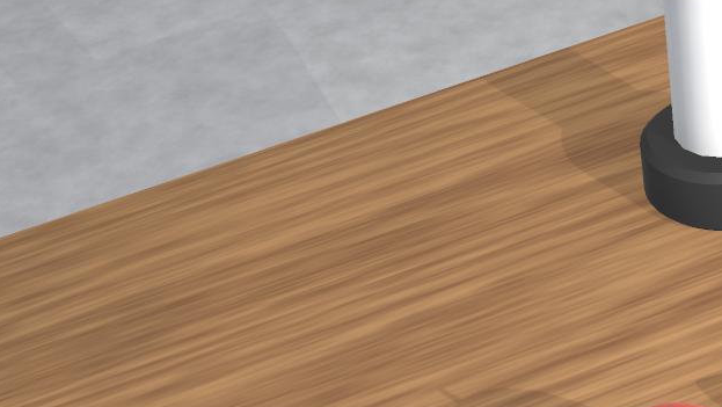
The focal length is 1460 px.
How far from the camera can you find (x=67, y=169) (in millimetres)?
2100

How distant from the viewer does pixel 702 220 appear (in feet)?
2.35

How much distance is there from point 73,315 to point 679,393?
32.0cm

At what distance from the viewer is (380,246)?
76.4cm

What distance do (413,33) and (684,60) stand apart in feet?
5.11

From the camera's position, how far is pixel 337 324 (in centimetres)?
71.9

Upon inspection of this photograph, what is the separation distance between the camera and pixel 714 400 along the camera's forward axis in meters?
0.63

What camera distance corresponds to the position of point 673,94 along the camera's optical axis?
2.336 ft

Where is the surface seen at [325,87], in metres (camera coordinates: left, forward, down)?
(0.053, 2.149, -0.171)

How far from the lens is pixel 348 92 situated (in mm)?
2125

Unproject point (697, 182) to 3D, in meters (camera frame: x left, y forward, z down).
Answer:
(-0.162, 0.703, -0.010)

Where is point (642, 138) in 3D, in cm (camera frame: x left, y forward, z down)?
(-14.3, 74.1, -3.3)

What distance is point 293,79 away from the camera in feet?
7.17

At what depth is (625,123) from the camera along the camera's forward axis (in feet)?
2.67
